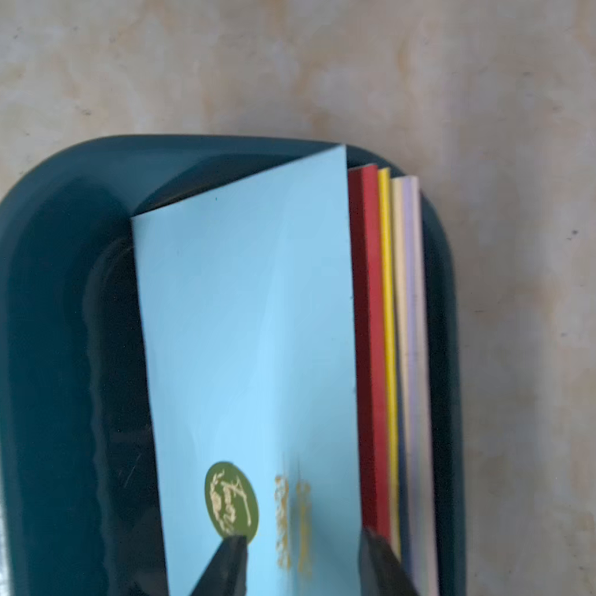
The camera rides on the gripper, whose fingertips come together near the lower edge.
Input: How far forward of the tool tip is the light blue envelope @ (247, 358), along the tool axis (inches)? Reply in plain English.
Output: About 1.6 inches, forward only.
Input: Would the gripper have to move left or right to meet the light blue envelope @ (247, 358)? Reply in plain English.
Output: Pretty sure it's left.
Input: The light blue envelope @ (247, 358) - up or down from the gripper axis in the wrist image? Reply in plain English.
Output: Shift up.
